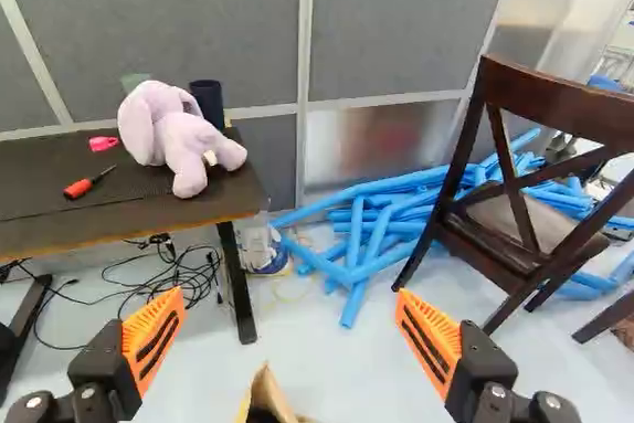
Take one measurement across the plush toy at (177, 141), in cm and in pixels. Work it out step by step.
True span ≈ 23.9 cm
Endpoints: (130, 94), (205, 169)
Span in pixels = √((205 - 130)² + (169 - 94)²) = 106 px
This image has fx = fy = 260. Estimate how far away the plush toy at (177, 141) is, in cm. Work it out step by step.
Distance from the camera = focal length × true span / span in pixels = 260 × 23.9 / 106 = 58.6 cm
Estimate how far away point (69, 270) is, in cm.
131.9
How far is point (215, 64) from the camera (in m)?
0.962
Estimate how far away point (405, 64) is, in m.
1.156
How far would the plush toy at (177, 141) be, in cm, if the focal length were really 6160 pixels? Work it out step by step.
Distance from the camera = focal length × true span / span in pixels = 6160 × 23.9 / 106 = 1388.9 cm
